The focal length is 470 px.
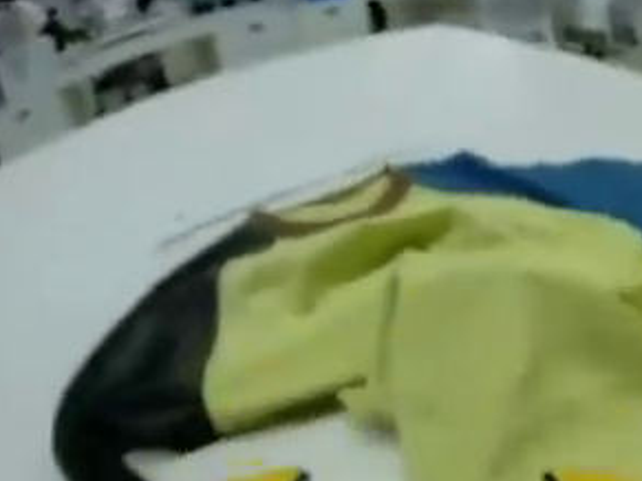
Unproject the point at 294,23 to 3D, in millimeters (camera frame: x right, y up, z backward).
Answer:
(-171, 1059, -2133)

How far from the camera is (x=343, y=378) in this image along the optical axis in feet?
0.698

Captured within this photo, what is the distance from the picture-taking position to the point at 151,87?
425.3cm

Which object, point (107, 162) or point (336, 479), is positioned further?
point (107, 162)

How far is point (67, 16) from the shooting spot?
470.0cm

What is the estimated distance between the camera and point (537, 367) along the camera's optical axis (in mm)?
170

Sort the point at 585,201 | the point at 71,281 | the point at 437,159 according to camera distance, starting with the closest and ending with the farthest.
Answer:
the point at 585,201, the point at 71,281, the point at 437,159

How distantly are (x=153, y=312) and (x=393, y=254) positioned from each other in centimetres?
16.0

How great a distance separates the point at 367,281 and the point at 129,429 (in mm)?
154

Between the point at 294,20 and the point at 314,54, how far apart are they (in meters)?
1.392

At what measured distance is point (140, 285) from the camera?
1.100ft

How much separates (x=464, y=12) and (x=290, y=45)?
1.129m

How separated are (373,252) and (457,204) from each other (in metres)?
0.068

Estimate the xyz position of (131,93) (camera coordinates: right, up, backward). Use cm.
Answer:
(-190.4, 142.3, -417.8)

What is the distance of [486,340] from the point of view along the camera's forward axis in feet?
0.594

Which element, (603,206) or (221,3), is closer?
(603,206)

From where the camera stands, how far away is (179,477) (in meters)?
0.196

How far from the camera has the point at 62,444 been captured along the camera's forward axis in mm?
197

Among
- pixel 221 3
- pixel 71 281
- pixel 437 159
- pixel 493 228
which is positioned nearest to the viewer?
pixel 493 228

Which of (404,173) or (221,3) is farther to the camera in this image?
(221,3)

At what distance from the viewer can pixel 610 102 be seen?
50.0cm

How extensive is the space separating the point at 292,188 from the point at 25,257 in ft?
0.982

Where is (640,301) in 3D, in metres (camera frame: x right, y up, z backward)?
(0.151, -0.028, -0.185)
